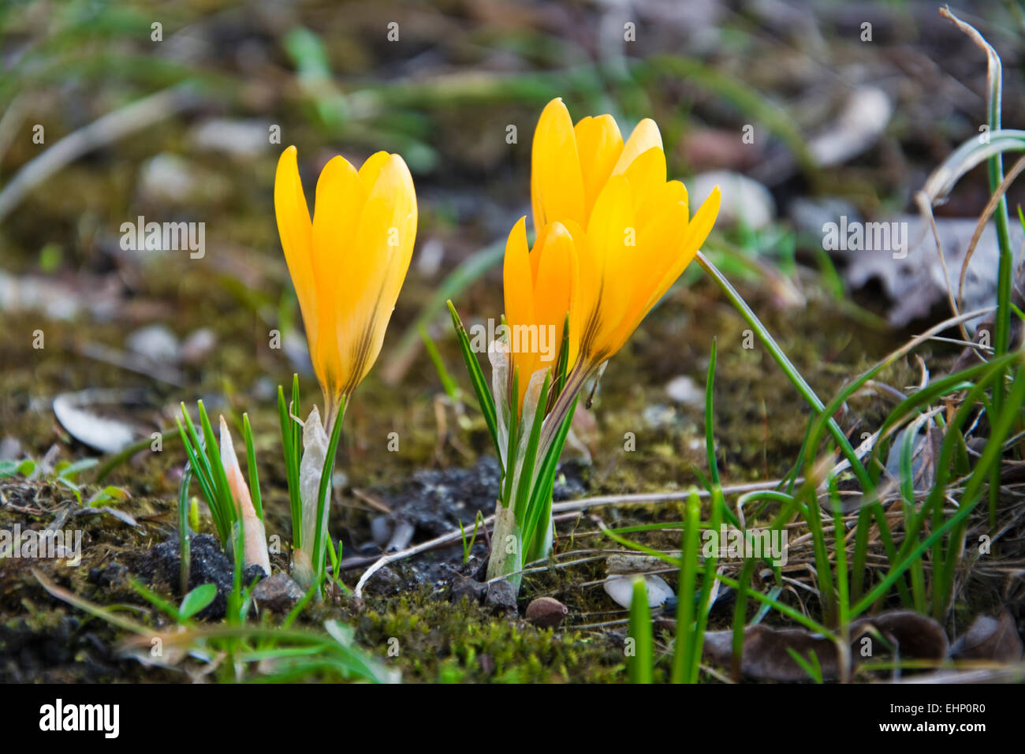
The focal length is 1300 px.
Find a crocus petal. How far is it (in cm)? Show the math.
Position in the image: (375, 268)
Opposite edges: (348, 393), (400, 157)
Size in the image = sqrt((400 - 348)^2 + (393 - 157)^2) = 242 px
True size: about 3.9 cm
Distance = focal length * true size / size in the image = 1300 * 3.9 / 242 = 21.0 cm
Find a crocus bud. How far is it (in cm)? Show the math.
Position in the image: (243, 505)
Opposite edges: (221, 419), (267, 575)
Size in the image = sqrt((267 - 221)^2 + (575 - 419)^2) = 163 px
True size: about 2.8 cm
Distance = focal length * true size / size in the image = 1300 * 2.8 / 163 = 22.3 cm
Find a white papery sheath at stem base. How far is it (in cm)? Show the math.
Position in the image: (308, 498)
Opposite edges: (304, 587), (314, 406)
Size in the image = sqrt((314 - 304)^2 + (587 - 406)^2) = 181 px
True size: about 3.1 cm
Distance = focal length * true size / size in the image = 1300 * 3.1 / 181 = 22.3 cm
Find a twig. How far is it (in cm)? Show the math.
Position in the image: (554, 510)
Opposite edges: (339, 569), (779, 479)
Size in the image = sqrt((779 - 339)^2 + (569 - 479)^2) = 449 px
True size: about 8.8 cm
Distance = focal length * true size / size in the image = 1300 * 8.8 / 449 = 25.5 cm
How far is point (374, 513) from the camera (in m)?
0.28
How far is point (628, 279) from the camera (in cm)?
20.9
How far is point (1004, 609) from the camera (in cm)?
21.8
